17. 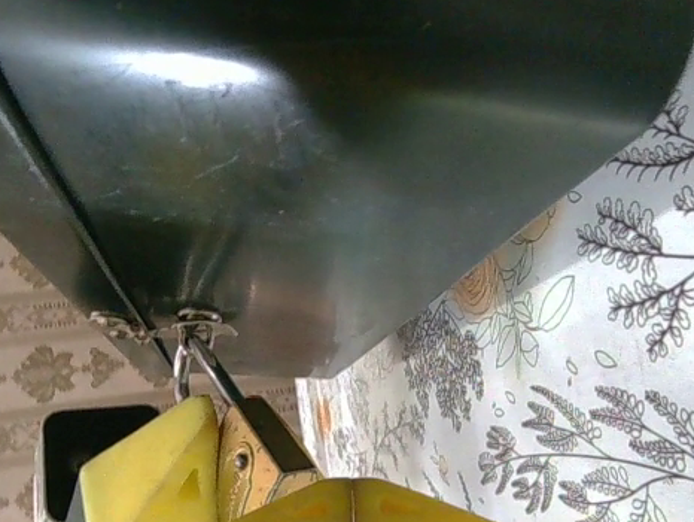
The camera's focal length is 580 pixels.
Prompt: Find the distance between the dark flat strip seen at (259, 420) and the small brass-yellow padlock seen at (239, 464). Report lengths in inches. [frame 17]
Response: 0.4 inches

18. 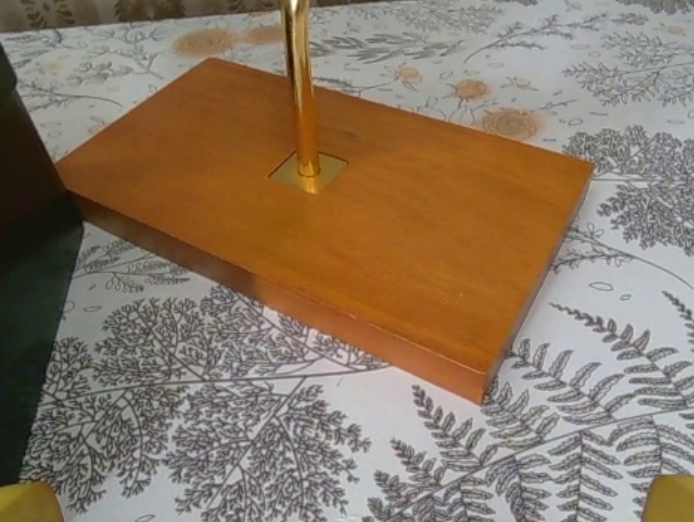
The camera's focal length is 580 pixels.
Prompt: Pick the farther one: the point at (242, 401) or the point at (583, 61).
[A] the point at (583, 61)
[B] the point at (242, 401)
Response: A

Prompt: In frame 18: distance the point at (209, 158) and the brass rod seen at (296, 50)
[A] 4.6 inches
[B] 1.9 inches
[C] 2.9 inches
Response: C

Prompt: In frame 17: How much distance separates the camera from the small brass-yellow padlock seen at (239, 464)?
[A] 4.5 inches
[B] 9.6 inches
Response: A

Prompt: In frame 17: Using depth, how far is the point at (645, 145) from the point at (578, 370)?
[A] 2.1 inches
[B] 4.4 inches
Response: A

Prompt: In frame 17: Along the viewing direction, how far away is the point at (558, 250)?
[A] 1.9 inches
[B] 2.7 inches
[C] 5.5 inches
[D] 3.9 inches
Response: C

